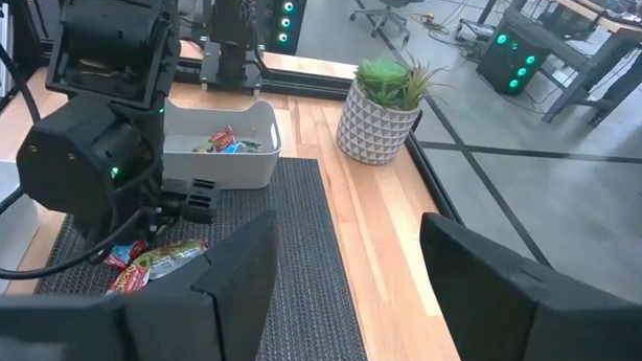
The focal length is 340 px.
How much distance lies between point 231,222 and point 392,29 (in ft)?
13.114

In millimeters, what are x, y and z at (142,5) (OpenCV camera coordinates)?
(-134, -131, 249)

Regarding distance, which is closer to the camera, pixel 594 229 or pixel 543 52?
pixel 594 229

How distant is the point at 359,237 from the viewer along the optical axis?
0.521 metres

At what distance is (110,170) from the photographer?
0.238 m

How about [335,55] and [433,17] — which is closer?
[335,55]

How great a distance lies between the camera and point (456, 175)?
219.7cm

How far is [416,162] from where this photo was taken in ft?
2.235

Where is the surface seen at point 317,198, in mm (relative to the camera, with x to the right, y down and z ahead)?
(-6, 29, 556)

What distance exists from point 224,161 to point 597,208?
2.671m

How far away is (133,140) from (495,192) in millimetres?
2268

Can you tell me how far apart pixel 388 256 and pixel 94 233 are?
376 millimetres

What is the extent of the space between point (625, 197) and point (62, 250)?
3217 mm

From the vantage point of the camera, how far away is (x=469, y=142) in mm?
2533

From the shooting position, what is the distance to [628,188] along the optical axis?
253.4 centimetres

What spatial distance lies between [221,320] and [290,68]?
819mm

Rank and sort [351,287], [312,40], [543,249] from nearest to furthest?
[351,287] → [543,249] → [312,40]

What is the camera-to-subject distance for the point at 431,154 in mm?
2301

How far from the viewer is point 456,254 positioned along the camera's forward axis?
0.084 m

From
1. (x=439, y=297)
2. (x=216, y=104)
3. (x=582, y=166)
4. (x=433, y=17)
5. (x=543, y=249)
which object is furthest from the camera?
(x=433, y=17)

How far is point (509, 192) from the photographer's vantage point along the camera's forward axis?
7.173 feet

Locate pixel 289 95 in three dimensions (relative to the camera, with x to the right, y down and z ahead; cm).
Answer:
(-7.2, -19.0, 75.8)
